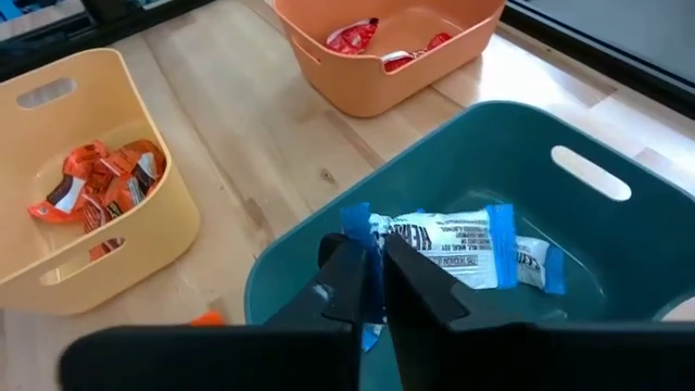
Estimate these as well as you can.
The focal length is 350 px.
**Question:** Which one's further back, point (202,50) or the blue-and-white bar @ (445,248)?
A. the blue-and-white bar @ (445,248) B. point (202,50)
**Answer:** B

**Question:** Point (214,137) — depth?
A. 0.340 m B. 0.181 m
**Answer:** A

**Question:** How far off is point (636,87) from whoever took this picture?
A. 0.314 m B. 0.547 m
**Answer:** A

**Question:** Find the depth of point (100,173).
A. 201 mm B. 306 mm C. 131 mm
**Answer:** B

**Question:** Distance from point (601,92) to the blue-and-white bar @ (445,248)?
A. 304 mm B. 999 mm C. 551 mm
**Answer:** A

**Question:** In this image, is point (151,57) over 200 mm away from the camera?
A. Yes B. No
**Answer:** A

